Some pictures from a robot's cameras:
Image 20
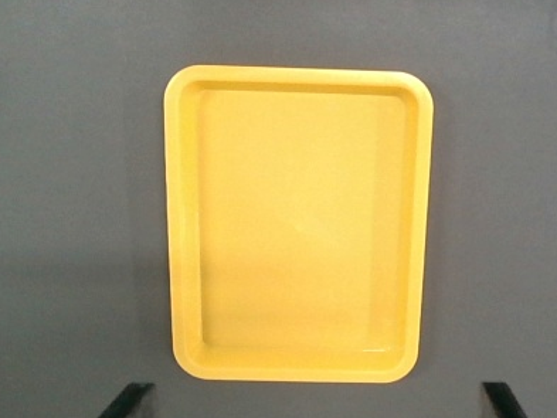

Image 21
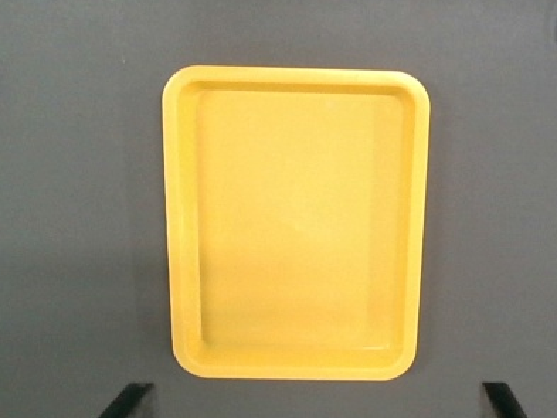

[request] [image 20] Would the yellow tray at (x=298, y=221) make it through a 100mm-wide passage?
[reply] no
